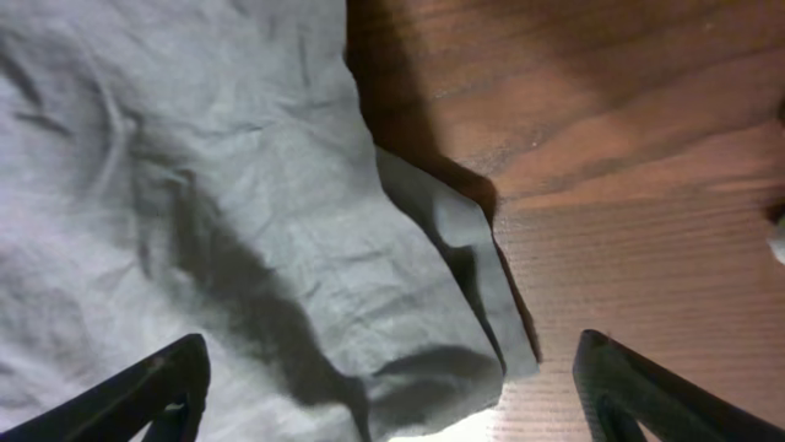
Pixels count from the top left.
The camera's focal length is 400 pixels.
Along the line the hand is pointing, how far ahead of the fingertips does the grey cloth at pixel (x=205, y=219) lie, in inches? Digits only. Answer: 4.8
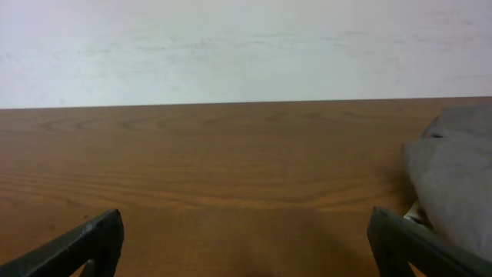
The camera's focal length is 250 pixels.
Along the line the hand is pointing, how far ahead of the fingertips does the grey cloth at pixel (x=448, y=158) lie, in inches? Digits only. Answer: 5.1
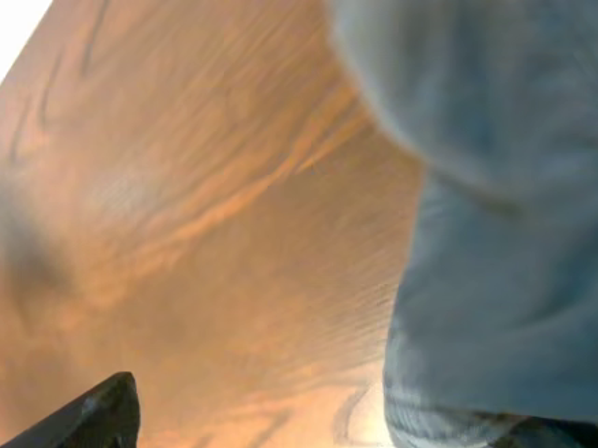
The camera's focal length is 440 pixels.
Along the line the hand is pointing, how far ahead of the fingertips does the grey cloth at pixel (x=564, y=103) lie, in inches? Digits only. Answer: 8.1
